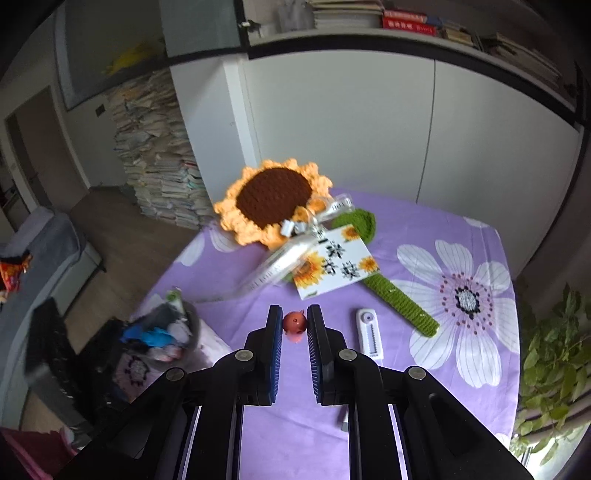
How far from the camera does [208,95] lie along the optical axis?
526 mm

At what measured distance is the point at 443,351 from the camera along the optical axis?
21.5 cm

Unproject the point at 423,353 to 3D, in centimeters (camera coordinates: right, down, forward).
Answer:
(15.4, 12.0, 21.9)

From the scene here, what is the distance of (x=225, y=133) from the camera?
618mm

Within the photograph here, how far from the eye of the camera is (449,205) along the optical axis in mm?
554

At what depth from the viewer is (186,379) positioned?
0.06 meters

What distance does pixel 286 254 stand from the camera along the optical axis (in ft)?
0.92

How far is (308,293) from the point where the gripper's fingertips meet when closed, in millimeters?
144

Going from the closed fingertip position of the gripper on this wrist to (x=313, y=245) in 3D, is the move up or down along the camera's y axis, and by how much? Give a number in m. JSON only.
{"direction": "up", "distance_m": 0.045}

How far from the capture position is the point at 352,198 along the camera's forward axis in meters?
0.43

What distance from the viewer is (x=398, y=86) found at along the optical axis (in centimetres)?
39.4

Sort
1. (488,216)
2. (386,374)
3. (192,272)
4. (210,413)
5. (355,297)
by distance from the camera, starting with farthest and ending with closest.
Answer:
(488,216), (192,272), (355,297), (386,374), (210,413)

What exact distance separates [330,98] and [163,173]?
964 mm

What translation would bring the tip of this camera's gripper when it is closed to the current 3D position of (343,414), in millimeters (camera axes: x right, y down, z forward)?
(51, 131, 59)

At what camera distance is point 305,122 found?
1.859 feet

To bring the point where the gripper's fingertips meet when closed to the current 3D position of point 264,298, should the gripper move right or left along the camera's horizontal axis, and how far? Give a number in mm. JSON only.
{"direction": "left", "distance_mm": 41}

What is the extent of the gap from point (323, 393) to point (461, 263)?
0.35 meters

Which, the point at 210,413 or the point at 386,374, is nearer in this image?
the point at 210,413

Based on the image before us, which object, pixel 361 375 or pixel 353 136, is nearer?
pixel 361 375

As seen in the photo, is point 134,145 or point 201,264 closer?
point 201,264

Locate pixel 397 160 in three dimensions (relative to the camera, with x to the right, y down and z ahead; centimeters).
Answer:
(28.5, -25.1, 54.1)

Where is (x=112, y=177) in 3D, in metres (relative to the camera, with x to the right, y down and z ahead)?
(-2.099, -0.871, 1.911)

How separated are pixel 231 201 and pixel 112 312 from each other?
3.455 ft

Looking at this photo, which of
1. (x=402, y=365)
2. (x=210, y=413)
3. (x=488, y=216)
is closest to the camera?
(x=210, y=413)

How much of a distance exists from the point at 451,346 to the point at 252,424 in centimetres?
25.0

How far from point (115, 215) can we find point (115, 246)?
54.3 centimetres

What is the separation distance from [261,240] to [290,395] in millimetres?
224
